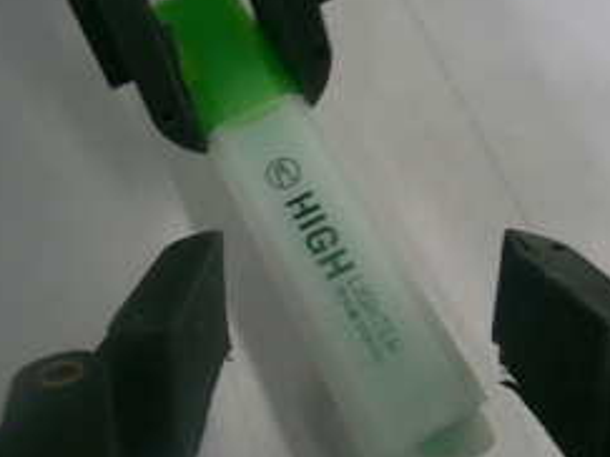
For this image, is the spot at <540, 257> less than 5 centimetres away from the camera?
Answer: no
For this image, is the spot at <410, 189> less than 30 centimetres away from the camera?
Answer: yes
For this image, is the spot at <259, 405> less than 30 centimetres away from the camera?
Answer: yes
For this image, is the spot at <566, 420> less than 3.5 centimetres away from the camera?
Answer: no
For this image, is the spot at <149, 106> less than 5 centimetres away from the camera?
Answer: no
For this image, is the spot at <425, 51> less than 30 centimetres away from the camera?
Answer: yes
